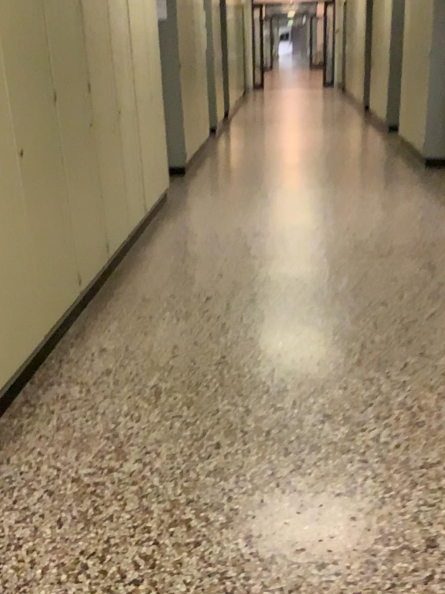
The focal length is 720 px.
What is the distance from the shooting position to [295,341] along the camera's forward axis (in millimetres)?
3565

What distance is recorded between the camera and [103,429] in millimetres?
2785

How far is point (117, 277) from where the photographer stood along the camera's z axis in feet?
15.2

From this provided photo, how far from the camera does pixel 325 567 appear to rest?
6.46 ft

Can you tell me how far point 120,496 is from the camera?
7.68 feet

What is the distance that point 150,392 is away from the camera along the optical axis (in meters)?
3.08

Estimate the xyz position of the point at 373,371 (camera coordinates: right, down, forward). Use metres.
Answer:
(0.67, 0.33, 3.19)

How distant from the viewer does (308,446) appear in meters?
2.61

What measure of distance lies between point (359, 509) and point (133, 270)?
2866 mm

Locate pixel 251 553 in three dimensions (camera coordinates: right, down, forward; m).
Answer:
(0.08, 0.74, 2.04)

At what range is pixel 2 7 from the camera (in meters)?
2.93

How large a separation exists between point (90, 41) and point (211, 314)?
1746 millimetres

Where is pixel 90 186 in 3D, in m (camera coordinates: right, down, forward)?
(-0.76, -0.63, 4.17)

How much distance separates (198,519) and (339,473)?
533 millimetres

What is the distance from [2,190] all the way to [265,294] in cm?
182

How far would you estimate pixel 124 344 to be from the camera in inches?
142
